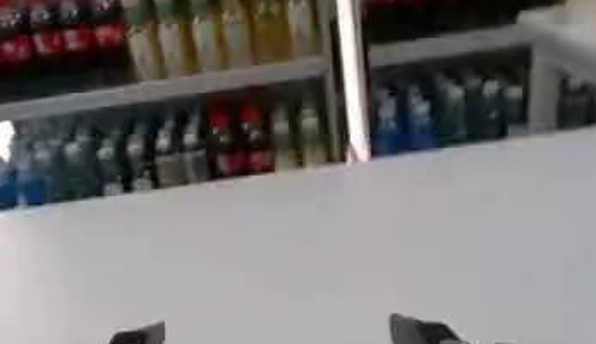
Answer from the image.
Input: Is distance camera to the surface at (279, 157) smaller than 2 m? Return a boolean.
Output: true
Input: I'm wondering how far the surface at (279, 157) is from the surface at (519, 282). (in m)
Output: about 1.03 m
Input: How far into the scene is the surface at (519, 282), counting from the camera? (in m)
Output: about 0.39 m
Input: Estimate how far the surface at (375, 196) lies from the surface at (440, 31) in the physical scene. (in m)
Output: about 0.90 m
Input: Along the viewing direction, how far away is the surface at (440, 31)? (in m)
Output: about 1.32 m
